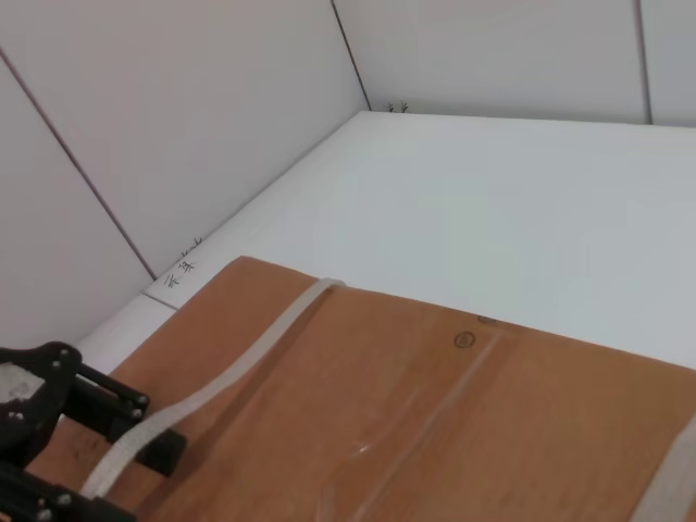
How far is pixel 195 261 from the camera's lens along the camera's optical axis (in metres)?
0.770

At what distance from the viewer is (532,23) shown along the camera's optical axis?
698 millimetres

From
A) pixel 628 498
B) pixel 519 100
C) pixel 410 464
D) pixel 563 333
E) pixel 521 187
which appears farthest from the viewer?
pixel 519 100

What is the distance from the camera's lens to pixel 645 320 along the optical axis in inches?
18.13

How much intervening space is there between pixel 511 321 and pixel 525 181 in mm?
196

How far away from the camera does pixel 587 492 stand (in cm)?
33.3

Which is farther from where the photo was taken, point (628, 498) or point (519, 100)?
point (519, 100)

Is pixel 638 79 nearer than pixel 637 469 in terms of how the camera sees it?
No

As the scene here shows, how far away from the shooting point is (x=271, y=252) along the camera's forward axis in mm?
722

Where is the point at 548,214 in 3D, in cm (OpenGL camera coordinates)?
(17.4, 4.3, -59.4)

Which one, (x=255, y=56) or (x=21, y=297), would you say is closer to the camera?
(x=21, y=297)

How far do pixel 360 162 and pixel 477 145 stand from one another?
15.1 cm

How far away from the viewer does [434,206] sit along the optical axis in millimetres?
677

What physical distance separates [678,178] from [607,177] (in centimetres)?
6.0

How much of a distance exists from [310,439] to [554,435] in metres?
0.152

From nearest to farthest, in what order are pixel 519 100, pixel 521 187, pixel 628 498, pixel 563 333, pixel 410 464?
pixel 628 498, pixel 410 464, pixel 563 333, pixel 521 187, pixel 519 100

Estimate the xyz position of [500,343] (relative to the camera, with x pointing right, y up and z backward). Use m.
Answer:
(0.093, -0.052, -0.422)

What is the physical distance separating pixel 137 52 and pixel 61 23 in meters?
0.081

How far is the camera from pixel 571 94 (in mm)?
718

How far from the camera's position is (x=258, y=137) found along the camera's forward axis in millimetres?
834

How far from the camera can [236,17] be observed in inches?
30.52

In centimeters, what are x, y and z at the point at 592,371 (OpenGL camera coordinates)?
(13.7, -6.3, -38.3)

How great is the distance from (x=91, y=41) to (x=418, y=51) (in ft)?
1.262
